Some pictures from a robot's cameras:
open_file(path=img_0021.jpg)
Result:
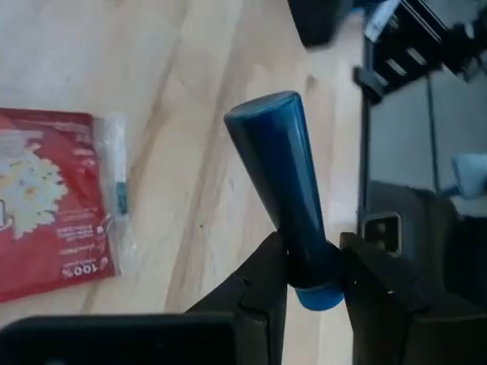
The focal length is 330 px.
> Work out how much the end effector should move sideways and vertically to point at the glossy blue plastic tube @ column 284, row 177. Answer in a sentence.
To center the glossy blue plastic tube @ column 284, row 177 on the tool axis, the gripper moves 0.009 m to the left and 0.028 m up.
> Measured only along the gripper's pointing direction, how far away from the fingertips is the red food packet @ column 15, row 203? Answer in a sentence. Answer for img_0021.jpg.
The along-axis distance from the fingertips to the red food packet @ column 15, row 203 works out to 0.063 m.
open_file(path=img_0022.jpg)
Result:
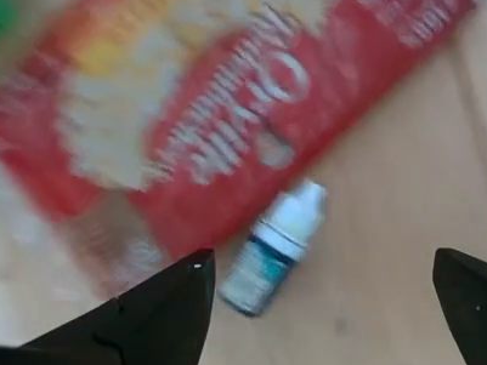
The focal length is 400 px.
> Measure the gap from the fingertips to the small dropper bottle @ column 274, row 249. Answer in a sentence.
Right now, the small dropper bottle @ column 274, row 249 is 0.024 m from the gripper tips.
